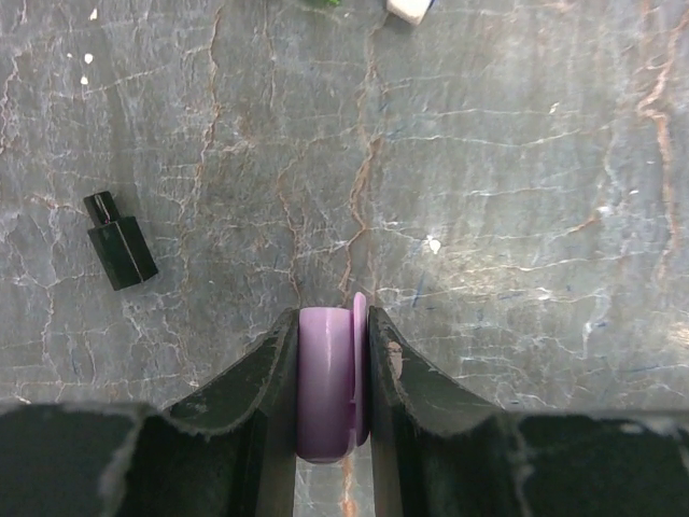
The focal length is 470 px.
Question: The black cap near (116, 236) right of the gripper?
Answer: no

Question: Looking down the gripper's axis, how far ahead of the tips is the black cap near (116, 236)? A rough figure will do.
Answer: The forward distance from the fingertips along the tool axis to the black cap near (116, 236) is 1 in.

